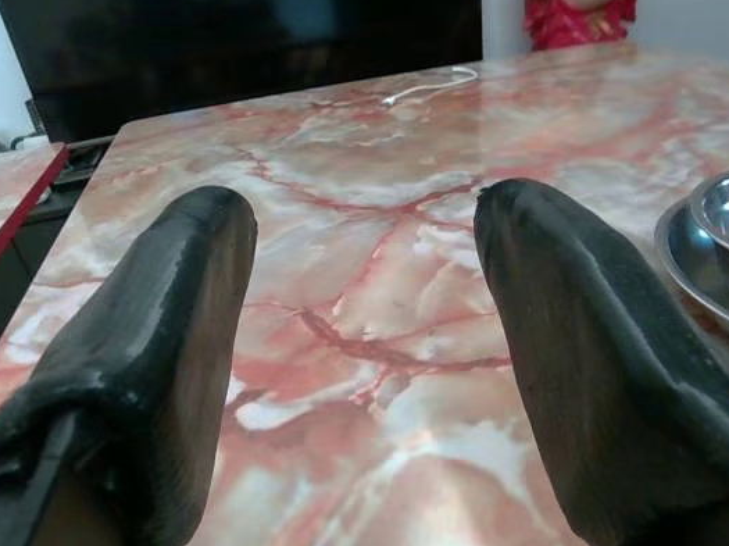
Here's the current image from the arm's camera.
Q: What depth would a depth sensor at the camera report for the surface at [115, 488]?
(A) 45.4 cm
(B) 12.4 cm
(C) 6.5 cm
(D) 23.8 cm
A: (C) 6.5 cm
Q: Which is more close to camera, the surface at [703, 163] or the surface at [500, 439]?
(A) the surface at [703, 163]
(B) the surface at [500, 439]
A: (B) the surface at [500, 439]
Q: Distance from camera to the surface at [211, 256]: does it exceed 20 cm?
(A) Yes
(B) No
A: (B) No
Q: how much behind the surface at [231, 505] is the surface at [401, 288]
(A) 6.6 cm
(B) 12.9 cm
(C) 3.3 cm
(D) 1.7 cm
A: (B) 12.9 cm
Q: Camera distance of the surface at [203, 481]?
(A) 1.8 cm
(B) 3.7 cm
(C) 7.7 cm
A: (C) 7.7 cm
